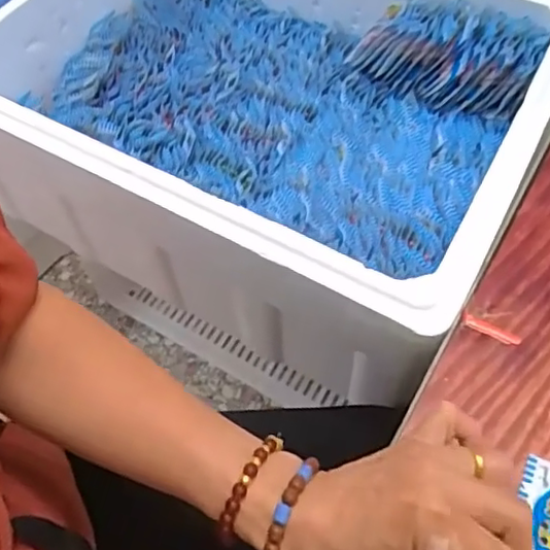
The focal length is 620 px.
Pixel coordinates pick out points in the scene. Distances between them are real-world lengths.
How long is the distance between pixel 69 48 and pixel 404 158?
0.43 metres

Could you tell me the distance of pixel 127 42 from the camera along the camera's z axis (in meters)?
0.77

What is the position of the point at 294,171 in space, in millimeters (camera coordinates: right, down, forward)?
(21, -115, 678)

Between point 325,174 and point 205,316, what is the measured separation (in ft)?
0.67

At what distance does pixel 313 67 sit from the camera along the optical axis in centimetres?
75.0

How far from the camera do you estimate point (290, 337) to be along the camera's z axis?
1.962ft

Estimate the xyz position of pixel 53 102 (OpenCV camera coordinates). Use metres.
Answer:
(-0.266, -0.207, 0.720)

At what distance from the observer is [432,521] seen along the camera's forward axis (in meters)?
0.30

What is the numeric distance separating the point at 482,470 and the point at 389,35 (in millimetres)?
506

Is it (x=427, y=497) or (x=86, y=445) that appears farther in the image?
(x=86, y=445)

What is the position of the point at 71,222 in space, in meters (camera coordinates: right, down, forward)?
(-0.230, -0.060, 0.695)

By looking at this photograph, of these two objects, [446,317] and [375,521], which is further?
[446,317]

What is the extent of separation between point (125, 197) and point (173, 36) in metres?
0.34

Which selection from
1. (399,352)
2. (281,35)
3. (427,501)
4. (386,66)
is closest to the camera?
(427,501)

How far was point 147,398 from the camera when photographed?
36.7 cm

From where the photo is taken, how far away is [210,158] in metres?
0.69

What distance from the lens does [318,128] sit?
711mm

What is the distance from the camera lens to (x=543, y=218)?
50.4 cm

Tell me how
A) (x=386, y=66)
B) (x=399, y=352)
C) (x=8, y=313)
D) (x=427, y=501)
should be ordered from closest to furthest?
(x=427, y=501) → (x=8, y=313) → (x=399, y=352) → (x=386, y=66)

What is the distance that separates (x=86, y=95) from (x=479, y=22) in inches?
17.89

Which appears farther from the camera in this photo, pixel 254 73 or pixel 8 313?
pixel 254 73

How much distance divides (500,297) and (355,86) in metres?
0.37

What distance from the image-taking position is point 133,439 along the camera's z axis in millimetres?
363
